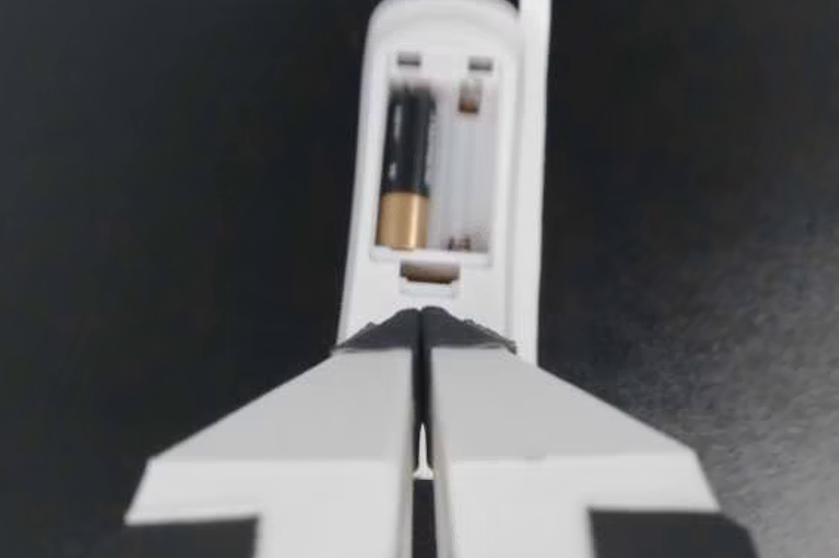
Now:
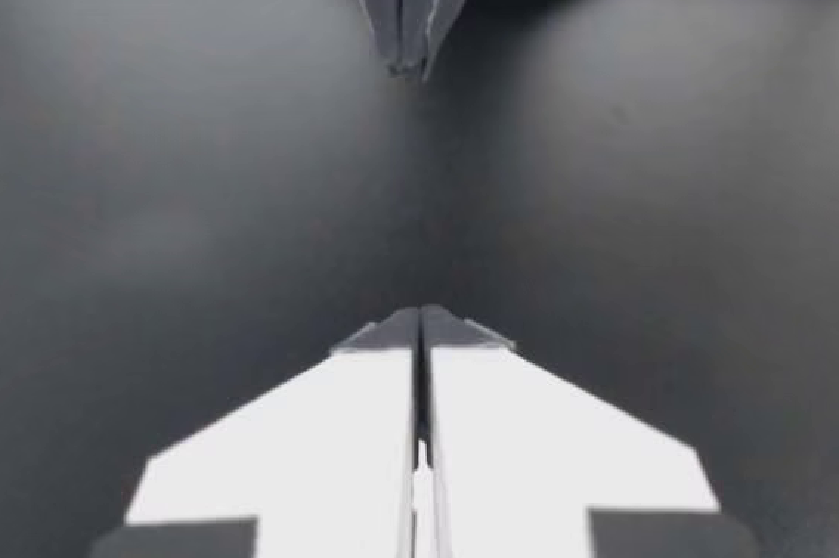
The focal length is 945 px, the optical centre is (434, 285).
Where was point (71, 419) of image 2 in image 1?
out of view
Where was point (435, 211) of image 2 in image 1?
out of view
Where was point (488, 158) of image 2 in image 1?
out of view
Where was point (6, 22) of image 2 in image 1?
out of view
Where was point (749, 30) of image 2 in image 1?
out of view
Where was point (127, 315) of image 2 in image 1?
out of view
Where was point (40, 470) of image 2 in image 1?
[15, 23]
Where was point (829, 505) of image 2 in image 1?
out of view
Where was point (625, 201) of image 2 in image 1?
out of view
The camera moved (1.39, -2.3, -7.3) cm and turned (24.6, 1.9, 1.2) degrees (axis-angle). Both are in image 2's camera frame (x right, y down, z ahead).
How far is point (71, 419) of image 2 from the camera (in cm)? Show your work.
In image 1: out of view, so can't triangulate
Depth by eye ~ 37.5 cm
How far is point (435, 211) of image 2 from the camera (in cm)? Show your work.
In image 1: out of view, so can't triangulate
Depth by eye ~ 44.3 cm
